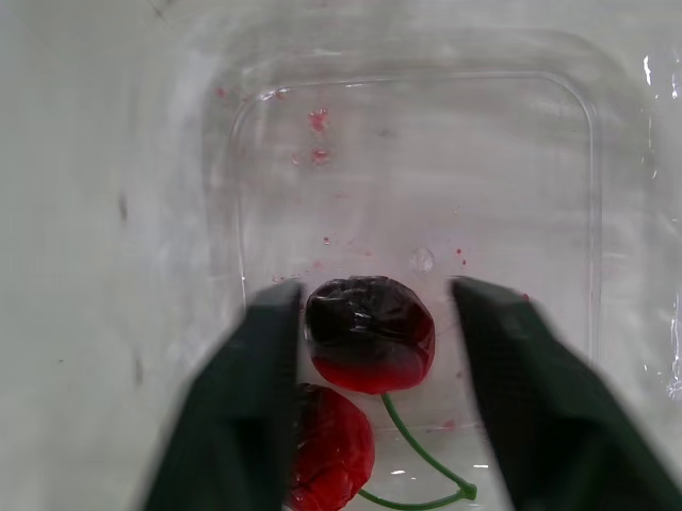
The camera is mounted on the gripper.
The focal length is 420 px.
how far between point (248, 177) and the thin green stem at (423, 452)
Options: 9 centimeters | 5 centimeters
9 centimeters
For this image, determine the depth of point (530, 117).
Options: 11 centimeters | 23 centimeters | 5 centimeters
11 centimeters
the depth at the thin green stem at (423, 452)?
Options: 11 centimeters | 7 centimeters
11 centimeters
how far away is point (231, 347) from point (132, 385)
Options: 1 centimeter | 6 centimeters | 2 centimeters | 4 centimeters
6 centimeters
Distance to point (132, 385) exceeds distance to point (285, 320) by how much?
Options: 3 centimeters | 9 centimeters | 6 centimeters
3 centimeters
Would point (231, 347) be more than 4.3 centimeters from the camera in this shot?
Options: No | Yes
Yes
In this picture, how far from the camera is point (248, 177)?
Options: 22 centimeters | 11 centimeters | 42 centimeters | 6 centimeters
11 centimeters
